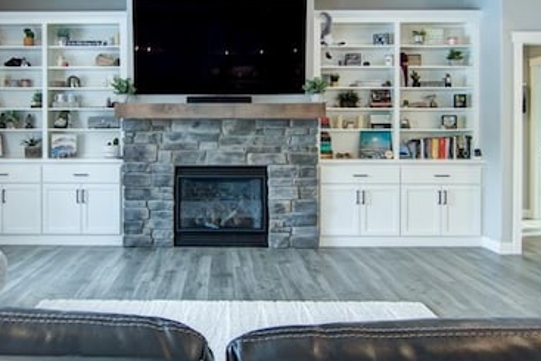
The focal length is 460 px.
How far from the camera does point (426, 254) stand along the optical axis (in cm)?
470

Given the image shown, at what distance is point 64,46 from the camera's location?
4596mm

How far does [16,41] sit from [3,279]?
3169 mm

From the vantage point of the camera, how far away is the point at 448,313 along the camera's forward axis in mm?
3245

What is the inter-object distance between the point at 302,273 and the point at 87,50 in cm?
325

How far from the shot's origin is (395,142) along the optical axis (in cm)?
502

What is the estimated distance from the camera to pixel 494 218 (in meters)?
4.84

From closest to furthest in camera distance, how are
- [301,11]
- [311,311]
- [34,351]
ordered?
[34,351] → [311,311] → [301,11]

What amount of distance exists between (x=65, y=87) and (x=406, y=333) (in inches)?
187

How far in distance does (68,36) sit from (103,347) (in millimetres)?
4768

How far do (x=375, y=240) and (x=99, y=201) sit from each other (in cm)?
284

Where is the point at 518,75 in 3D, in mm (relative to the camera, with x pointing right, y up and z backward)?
(2338, 1021, -4626)

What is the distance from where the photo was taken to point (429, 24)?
5.09 metres

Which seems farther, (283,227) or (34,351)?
(283,227)

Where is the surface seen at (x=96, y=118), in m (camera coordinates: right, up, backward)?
(-1.90, 0.68, -4.82)

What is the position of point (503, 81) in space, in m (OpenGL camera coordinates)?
(2.20, 0.96, -4.62)

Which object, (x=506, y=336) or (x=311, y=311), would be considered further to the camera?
(x=311, y=311)

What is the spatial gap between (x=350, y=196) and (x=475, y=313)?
1814 millimetres

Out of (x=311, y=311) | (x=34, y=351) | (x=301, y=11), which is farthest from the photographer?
(x=301, y=11)

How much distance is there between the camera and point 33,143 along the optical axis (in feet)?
15.7

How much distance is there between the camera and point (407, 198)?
4.93m

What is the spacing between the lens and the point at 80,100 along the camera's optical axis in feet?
15.8

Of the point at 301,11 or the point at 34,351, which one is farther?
the point at 301,11
